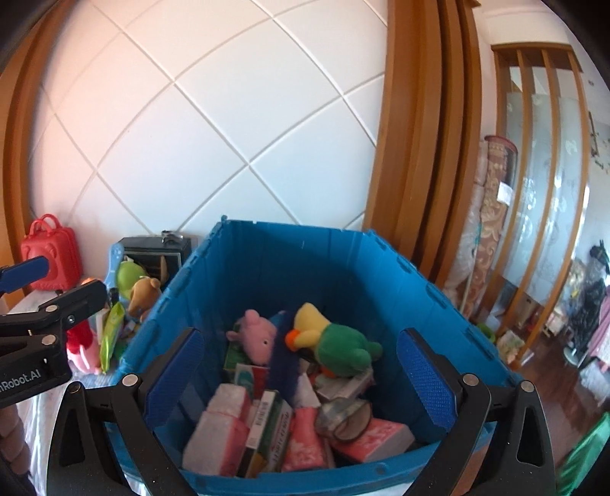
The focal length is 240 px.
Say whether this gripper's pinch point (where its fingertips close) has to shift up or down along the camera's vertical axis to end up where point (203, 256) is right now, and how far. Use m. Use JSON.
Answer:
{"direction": "up", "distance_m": 0.044}

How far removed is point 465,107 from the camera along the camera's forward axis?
64.7 centimetres

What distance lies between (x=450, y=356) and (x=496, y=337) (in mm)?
1168

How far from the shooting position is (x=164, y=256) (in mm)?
631

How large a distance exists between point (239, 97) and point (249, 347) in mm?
731

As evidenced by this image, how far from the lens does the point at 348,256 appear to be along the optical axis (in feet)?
2.125

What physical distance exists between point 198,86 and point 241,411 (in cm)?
87.2

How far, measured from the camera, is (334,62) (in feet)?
2.016

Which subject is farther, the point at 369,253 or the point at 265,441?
the point at 369,253

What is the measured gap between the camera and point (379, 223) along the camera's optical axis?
0.809 meters

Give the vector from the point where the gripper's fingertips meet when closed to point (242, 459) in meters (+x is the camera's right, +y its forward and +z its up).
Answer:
(-0.070, 0.068, -0.195)

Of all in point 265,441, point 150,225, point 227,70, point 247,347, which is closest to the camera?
point 265,441

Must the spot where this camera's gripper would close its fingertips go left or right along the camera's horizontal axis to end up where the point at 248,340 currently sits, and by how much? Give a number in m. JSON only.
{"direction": "left", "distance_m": 0.110}

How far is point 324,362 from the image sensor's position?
0.398 m

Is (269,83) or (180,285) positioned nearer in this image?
(180,285)

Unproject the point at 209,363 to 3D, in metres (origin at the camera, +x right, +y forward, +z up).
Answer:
(-0.157, 0.353, -0.174)

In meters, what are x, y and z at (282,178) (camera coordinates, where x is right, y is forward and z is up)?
(-0.064, 0.770, 0.282)

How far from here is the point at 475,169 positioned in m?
0.750

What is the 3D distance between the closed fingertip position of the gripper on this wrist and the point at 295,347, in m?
0.337

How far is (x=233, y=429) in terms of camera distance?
0.206 m

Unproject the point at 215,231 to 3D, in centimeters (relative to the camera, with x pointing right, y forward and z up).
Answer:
(-17.3, 45.0, 5.9)

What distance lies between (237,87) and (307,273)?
642mm

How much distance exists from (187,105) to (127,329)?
68.5 centimetres

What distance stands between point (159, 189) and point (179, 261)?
27.0 centimetres

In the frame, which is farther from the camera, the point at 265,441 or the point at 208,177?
the point at 208,177

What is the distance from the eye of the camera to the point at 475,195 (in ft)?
2.775

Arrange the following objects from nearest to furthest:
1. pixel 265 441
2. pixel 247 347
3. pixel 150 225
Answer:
pixel 265 441 < pixel 247 347 < pixel 150 225
